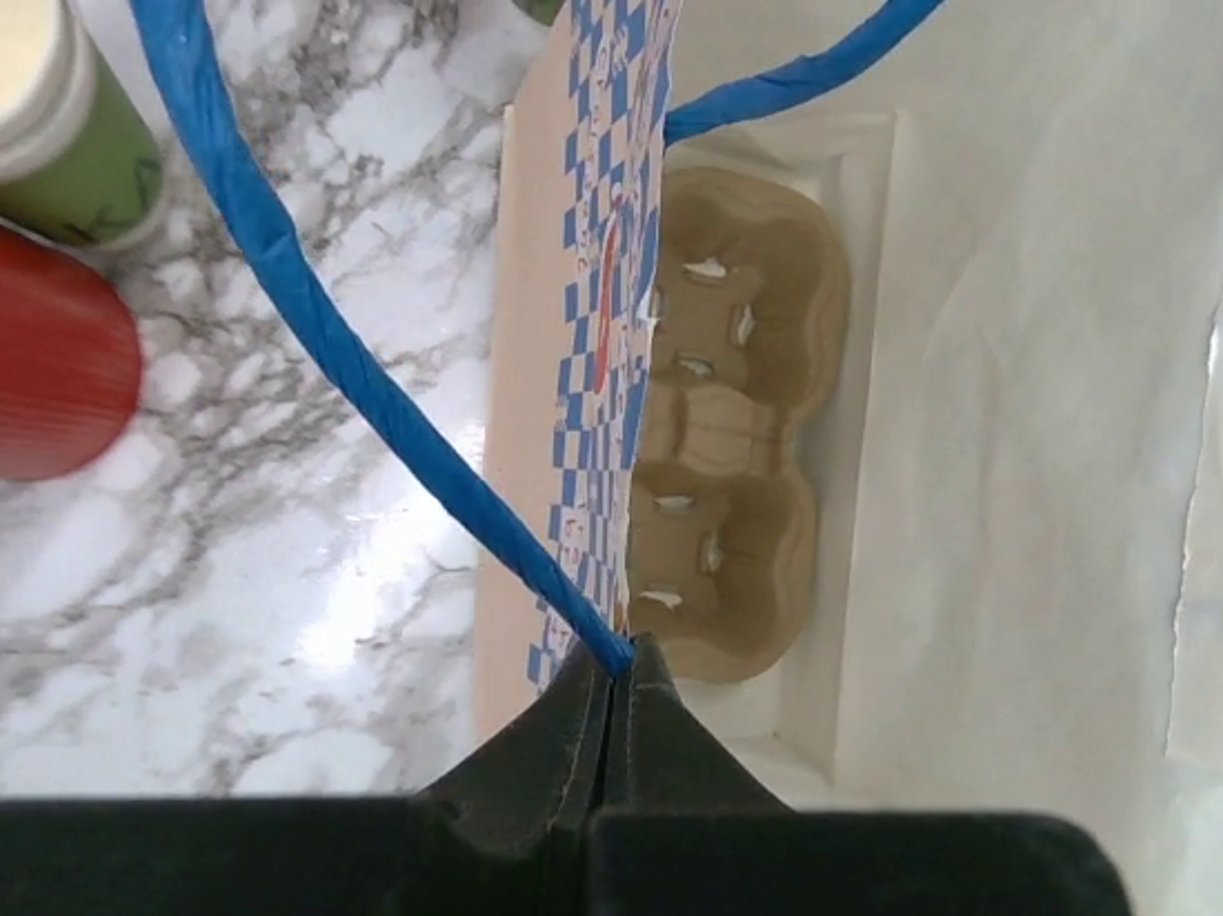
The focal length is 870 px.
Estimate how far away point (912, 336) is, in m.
0.402
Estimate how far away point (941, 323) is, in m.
0.394
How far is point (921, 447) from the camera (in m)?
0.401
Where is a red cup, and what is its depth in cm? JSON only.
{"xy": [41, 356], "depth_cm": 31.5}
